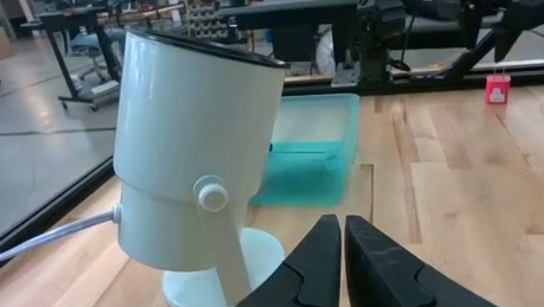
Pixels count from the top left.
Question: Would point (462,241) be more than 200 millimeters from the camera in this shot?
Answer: Yes

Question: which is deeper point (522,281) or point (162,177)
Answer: Point (522,281)

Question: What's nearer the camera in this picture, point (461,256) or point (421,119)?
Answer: Point (461,256)

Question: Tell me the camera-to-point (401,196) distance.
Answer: 421 millimeters

